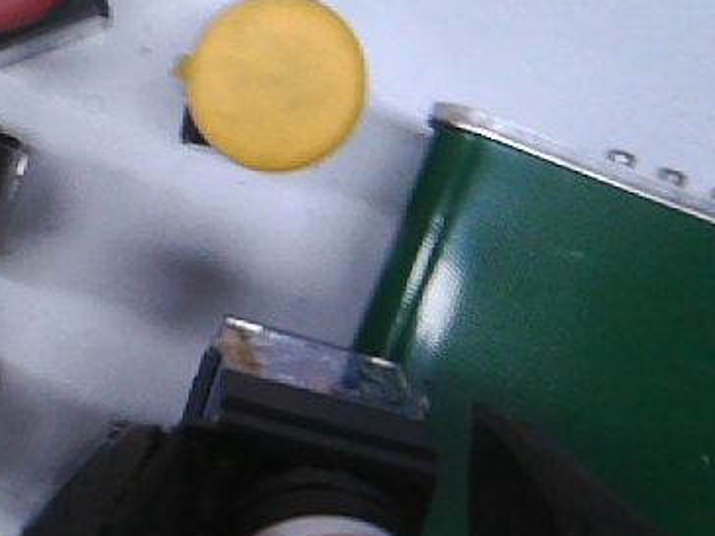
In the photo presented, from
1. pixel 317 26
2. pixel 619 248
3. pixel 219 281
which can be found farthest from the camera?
pixel 219 281

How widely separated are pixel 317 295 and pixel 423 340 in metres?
0.07

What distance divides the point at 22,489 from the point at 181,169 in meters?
0.10

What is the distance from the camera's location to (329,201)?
282mm

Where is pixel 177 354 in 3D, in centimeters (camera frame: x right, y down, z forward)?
(-5.2, 2.5, 27.8)

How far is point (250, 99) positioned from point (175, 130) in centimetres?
7.7

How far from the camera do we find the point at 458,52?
0.937 ft

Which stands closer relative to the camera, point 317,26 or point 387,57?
point 317,26

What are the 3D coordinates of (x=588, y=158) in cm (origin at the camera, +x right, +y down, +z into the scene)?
(5.2, -2.5, 22.0)

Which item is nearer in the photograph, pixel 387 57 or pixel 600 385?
pixel 600 385

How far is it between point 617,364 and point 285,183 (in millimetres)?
108

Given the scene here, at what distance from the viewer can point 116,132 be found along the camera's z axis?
0.27 m

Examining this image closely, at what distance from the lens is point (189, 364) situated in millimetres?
279

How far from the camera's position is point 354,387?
0.14 m

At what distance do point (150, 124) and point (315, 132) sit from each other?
0.274 feet

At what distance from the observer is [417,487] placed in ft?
0.43

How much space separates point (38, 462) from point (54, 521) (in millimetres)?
190

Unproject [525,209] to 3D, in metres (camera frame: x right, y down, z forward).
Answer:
(0.038, -0.013, 0.219)

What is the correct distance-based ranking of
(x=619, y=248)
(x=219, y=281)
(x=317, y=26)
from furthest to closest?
1. (x=219, y=281)
2. (x=619, y=248)
3. (x=317, y=26)

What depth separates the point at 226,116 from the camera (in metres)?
0.20

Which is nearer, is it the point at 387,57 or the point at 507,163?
the point at 507,163

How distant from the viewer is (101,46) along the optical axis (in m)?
0.27

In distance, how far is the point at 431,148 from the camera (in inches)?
8.91
